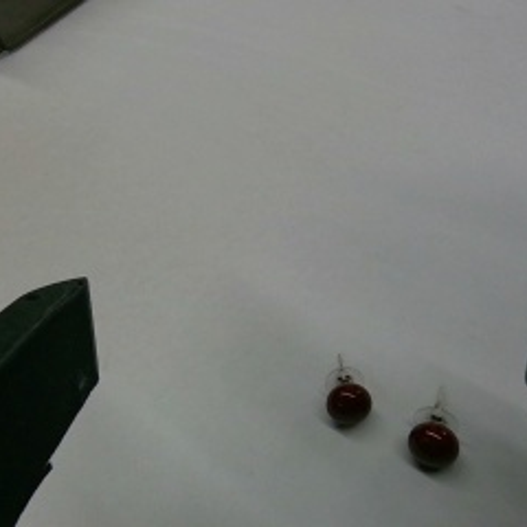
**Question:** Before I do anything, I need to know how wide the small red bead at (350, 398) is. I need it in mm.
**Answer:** 11 millimeters.

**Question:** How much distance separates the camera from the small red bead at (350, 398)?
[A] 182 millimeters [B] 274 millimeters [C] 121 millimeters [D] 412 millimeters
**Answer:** C

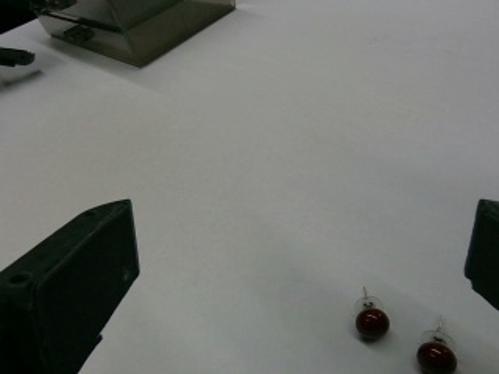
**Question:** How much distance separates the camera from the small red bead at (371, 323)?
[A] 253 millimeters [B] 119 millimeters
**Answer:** B

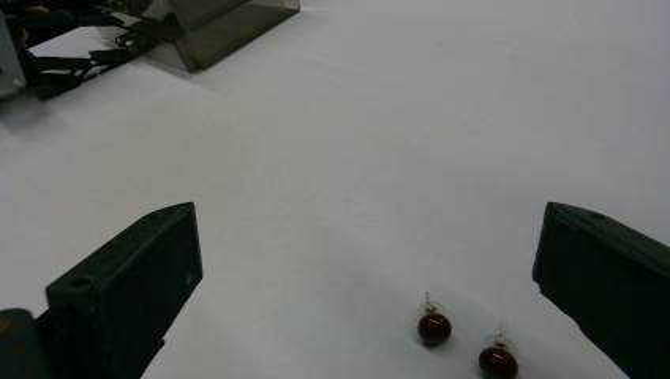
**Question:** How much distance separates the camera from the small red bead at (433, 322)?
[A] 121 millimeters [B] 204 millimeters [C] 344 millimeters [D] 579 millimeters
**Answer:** A

